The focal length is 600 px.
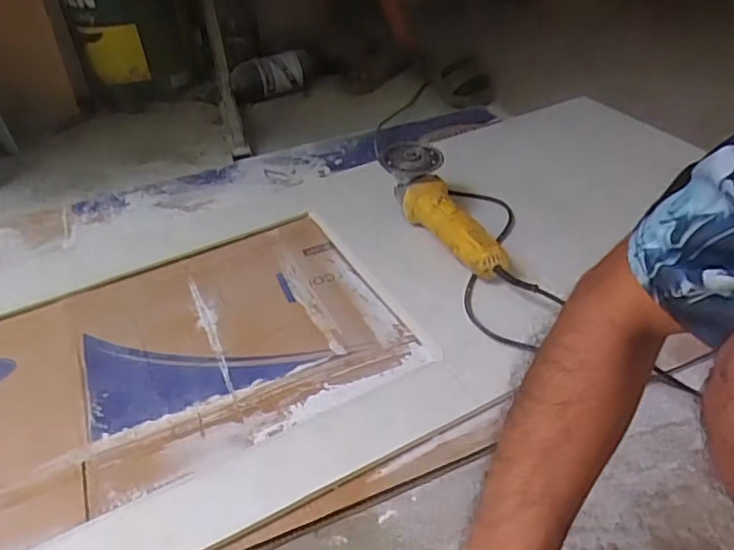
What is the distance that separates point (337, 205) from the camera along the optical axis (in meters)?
1.02

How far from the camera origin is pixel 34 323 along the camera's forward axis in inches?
32.06

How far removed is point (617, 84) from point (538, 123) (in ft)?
1.48

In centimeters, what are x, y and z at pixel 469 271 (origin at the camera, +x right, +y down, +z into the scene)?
(14.9, -0.5, 86.3)

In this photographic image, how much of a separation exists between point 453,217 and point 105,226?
0.59 meters

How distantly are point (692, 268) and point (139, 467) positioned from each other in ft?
1.90

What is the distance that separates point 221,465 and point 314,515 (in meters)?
0.12

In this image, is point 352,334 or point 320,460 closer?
point 320,460

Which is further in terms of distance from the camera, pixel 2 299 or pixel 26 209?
pixel 26 209

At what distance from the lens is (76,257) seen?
3.108 ft

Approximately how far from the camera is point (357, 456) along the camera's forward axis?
0.65 m

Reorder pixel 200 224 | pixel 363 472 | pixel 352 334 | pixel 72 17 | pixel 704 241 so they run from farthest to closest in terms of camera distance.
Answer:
pixel 72 17 → pixel 200 224 → pixel 352 334 → pixel 363 472 → pixel 704 241

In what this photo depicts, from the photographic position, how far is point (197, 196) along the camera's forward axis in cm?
106.6

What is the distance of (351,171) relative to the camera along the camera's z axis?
1122 millimetres

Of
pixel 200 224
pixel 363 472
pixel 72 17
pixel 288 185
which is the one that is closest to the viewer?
pixel 363 472

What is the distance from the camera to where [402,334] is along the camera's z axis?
0.80 metres

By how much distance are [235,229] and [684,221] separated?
2.540ft

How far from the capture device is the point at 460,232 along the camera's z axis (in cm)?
85.1

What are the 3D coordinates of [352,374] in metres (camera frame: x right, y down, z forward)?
(-0.018, 0.125, 0.745)

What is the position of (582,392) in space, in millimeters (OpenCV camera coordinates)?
(135, 73, 373)

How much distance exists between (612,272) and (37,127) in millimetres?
1268

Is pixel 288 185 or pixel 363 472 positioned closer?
pixel 363 472

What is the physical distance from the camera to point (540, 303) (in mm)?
764
